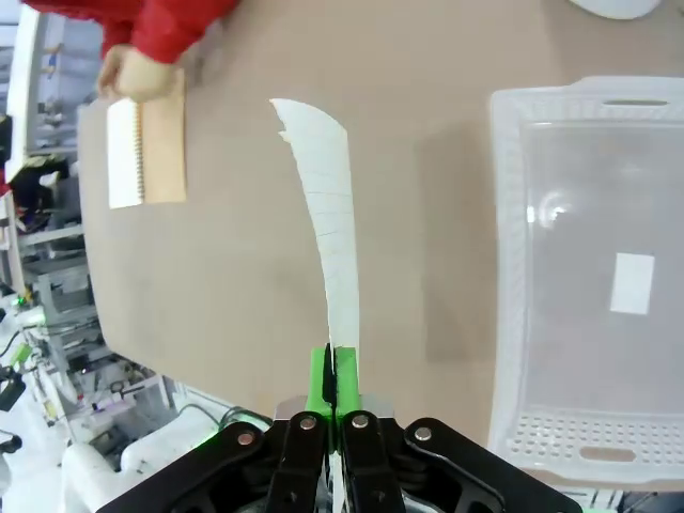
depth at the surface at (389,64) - 0.340 meters
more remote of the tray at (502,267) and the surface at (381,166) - the surface at (381,166)
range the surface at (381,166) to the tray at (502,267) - 0.169 meters
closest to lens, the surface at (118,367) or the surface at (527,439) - the surface at (527,439)
